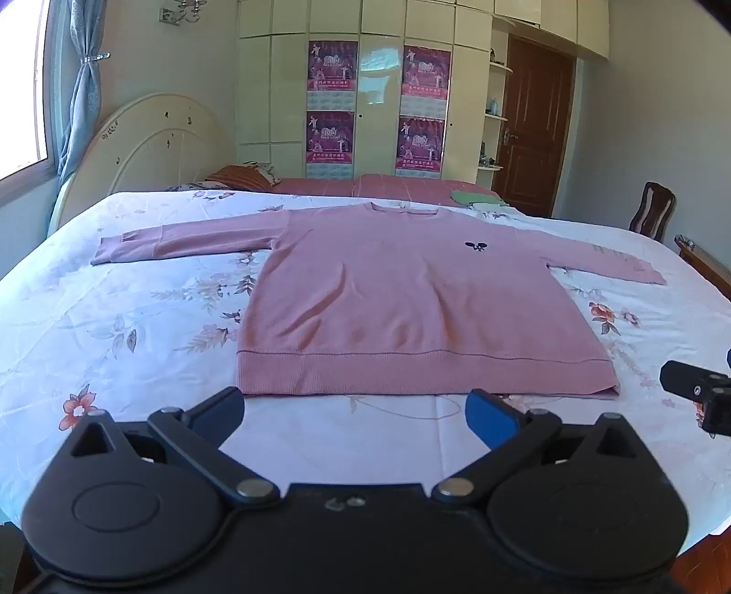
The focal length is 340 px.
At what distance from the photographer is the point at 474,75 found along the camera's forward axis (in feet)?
7.157

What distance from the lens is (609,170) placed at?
2.349 meters

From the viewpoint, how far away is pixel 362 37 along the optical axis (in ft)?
6.611

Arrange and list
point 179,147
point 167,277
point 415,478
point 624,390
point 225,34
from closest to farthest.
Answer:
point 415,478 → point 624,390 → point 167,277 → point 179,147 → point 225,34

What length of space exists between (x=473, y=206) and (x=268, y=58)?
197.6 cm

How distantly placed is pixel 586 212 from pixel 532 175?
69.3cm

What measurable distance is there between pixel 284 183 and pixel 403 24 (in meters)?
1.621

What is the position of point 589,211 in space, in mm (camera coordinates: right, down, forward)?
(2303, -1004, 2744)

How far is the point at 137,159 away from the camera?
3.809 ft

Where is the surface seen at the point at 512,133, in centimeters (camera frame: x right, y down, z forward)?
(153.9, -177.4, 282.6)

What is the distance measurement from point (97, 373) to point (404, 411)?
0.332 m

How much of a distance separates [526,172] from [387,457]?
3.630 meters

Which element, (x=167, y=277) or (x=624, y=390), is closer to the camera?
(x=624, y=390)

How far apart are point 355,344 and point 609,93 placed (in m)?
3.559

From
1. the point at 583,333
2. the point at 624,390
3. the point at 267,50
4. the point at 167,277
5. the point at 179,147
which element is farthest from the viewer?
the point at 267,50

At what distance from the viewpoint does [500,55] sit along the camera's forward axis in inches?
92.06

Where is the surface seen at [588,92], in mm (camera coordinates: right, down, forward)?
(2344, -2227, 2341)

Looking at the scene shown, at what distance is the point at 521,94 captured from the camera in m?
2.589

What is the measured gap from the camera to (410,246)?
60.5 centimetres

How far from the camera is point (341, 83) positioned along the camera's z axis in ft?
7.372

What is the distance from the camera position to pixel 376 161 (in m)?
2.616

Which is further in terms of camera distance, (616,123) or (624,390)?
(616,123)
